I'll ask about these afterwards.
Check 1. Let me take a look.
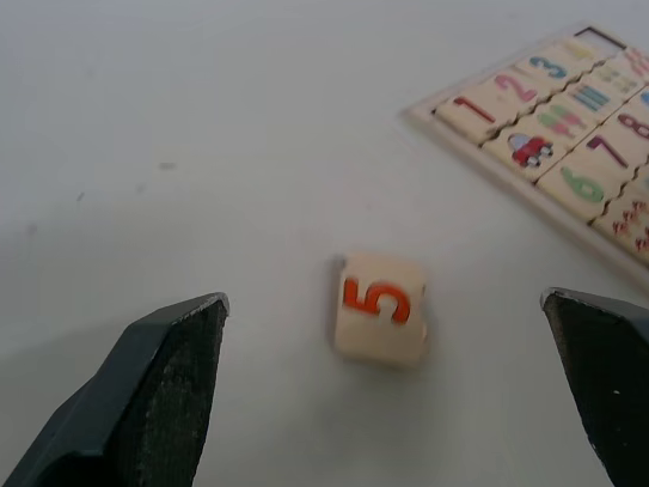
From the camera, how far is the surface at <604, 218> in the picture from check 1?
about 7.2 inches

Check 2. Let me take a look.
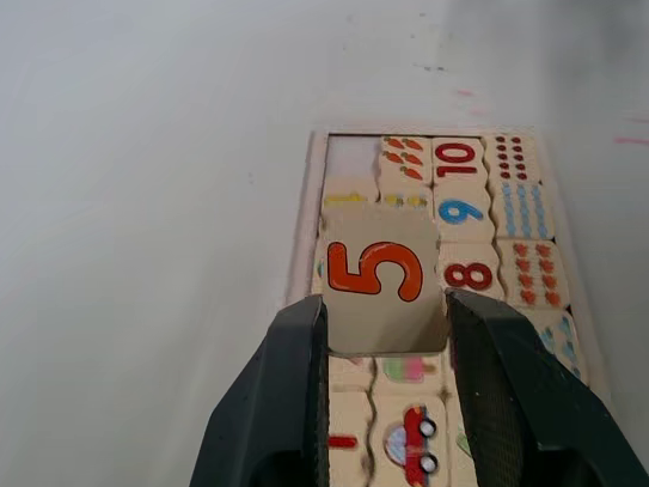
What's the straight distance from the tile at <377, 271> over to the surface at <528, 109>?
about 8.8 inches

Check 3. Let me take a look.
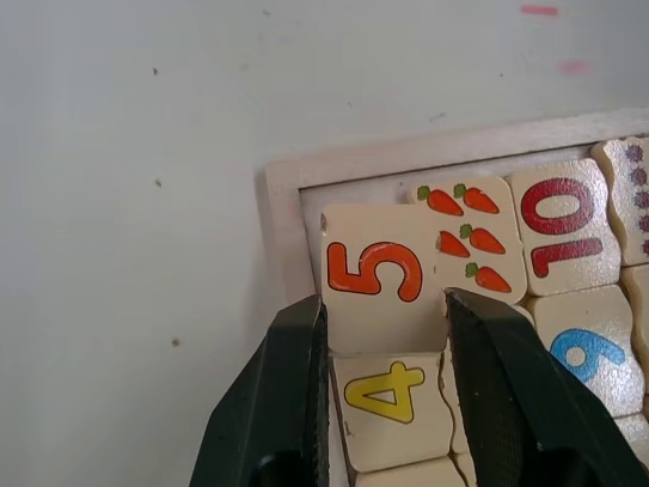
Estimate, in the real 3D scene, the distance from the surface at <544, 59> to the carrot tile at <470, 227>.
about 2.2 inches

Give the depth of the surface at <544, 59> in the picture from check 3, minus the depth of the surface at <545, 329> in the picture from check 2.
-2.1 inches

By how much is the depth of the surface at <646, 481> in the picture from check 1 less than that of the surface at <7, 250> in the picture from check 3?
2.3 inches

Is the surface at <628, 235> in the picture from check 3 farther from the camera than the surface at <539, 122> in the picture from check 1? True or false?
false

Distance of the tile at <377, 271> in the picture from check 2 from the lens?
about 4.0 inches

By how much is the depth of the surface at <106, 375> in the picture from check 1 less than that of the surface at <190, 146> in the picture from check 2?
8.1 inches

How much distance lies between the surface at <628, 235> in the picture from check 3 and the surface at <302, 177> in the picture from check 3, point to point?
about 3.6 inches

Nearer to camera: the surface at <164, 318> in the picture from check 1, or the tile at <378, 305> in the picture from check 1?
the surface at <164, 318> in the picture from check 1

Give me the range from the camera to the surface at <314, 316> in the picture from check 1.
about 5.4 inches

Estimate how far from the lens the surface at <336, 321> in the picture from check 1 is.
about 5.4 inches

